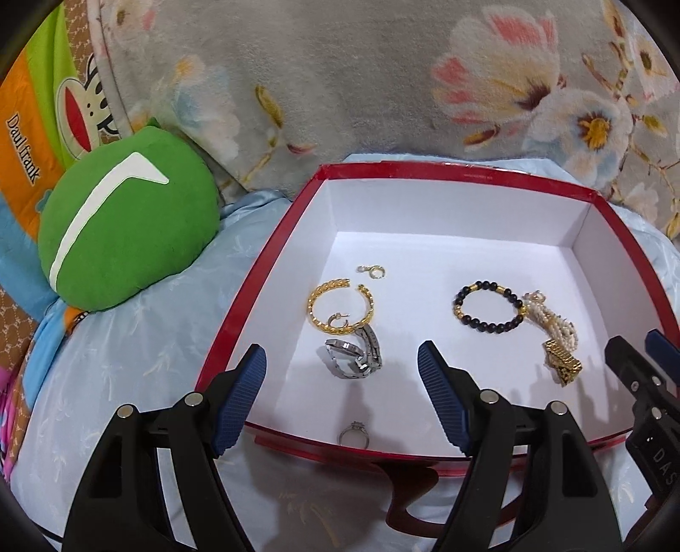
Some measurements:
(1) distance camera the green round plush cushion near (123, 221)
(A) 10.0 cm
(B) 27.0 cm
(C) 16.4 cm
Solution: (B) 27.0 cm
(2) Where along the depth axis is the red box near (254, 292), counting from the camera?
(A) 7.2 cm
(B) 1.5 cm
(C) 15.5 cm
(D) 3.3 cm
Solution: (C) 15.5 cm
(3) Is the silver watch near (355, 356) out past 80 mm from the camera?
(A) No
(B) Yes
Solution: (B) Yes
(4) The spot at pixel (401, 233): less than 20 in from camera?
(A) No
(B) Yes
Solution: (B) Yes
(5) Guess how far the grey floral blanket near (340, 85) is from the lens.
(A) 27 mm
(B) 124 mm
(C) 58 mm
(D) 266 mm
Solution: (D) 266 mm
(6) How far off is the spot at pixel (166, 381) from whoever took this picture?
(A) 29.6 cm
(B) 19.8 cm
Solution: (B) 19.8 cm
